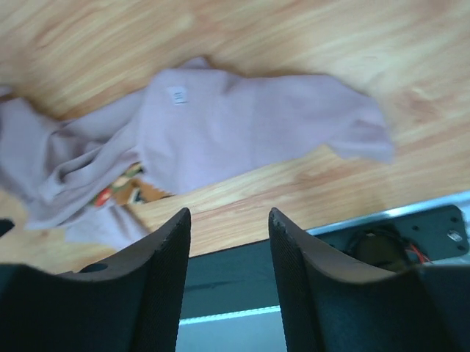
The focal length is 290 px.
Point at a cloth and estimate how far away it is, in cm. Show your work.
Position in the image: (204, 125)
Edges: (175, 68), (200, 186)
Span in the image = √((200 − 175)² + (186 − 68)²) = 121 px
Physical span ≈ 14.4 cm
Distance from the camera = focal length × physical span / span in the image = 290 × 14.4 / 121 = 34.5 cm
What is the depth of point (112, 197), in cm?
38.4
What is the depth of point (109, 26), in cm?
33.0
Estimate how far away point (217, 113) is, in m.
0.319
